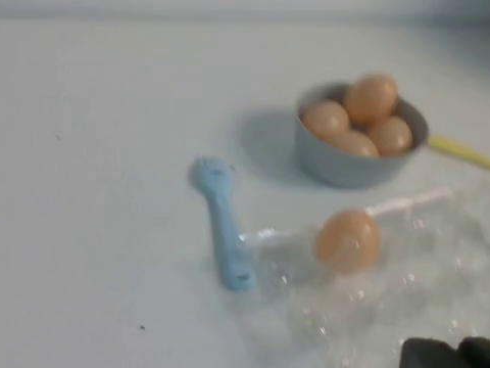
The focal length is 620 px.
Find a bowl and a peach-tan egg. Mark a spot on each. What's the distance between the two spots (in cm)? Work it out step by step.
Bowl: at (342, 169), depth ≈ 53.2 cm
Peach-tan egg: at (326, 118), depth ≈ 54.3 cm
Offset across the image ≈ 4.8 cm
Depth offset = 54.3 - 53.2 = 1.1 cm
Distance = sqrt(offset across the image^2 + depth offset^2) = sqrt(4.8^2 + 1.1^2) = 4.9 cm
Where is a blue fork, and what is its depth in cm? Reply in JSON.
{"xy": [212, 176], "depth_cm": 52.8}
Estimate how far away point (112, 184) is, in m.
0.518
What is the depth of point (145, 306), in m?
0.433
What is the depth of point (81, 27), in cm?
71.8
